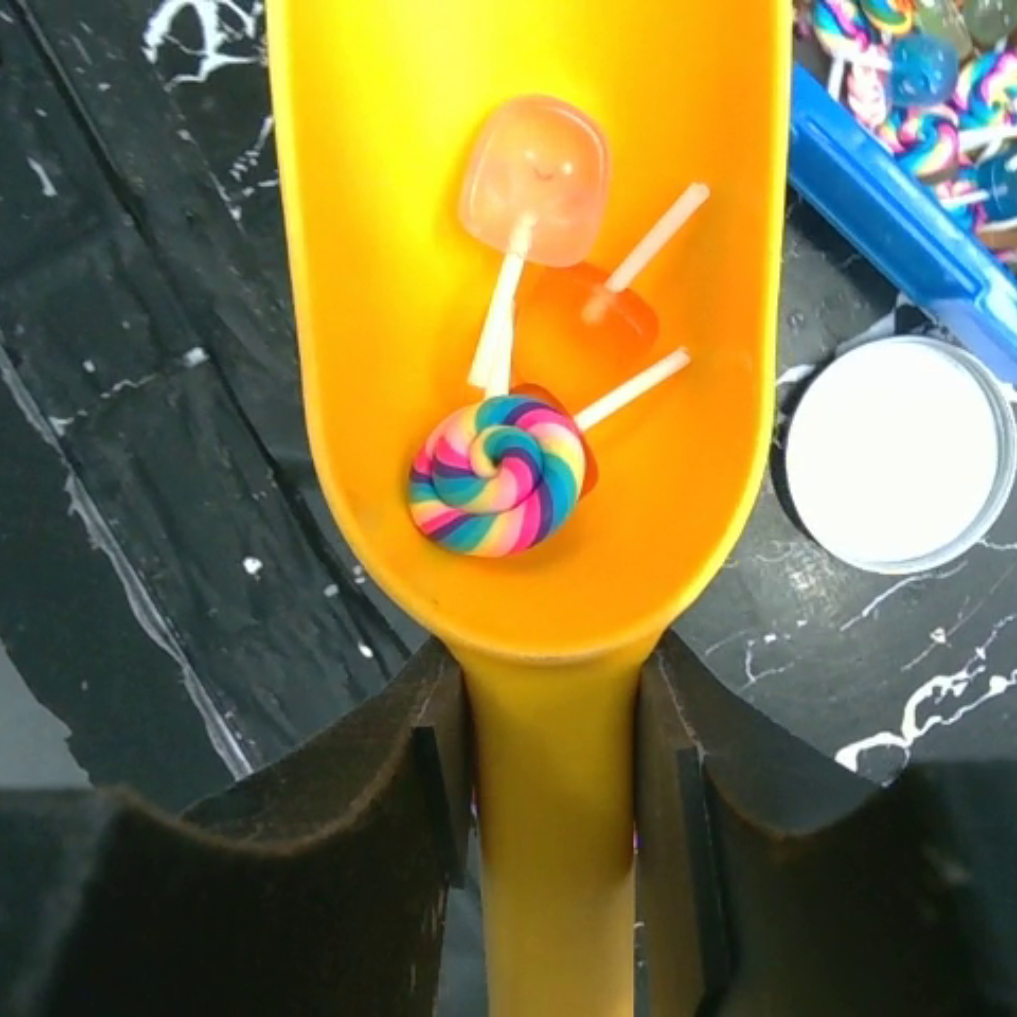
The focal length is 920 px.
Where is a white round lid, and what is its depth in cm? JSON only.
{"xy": [899, 445], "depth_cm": 33.6}
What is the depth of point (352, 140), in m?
0.11
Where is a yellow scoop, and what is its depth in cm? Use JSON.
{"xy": [395, 73], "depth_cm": 11.7}
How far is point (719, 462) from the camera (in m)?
0.12
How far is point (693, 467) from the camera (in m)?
0.13
